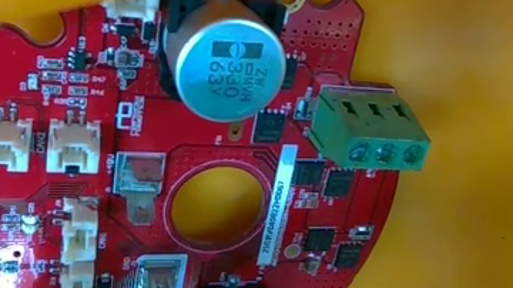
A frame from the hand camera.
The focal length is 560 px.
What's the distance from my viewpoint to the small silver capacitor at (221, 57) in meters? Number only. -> 0.076
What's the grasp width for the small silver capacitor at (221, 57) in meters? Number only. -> 0.017
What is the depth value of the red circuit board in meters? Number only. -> 0.087
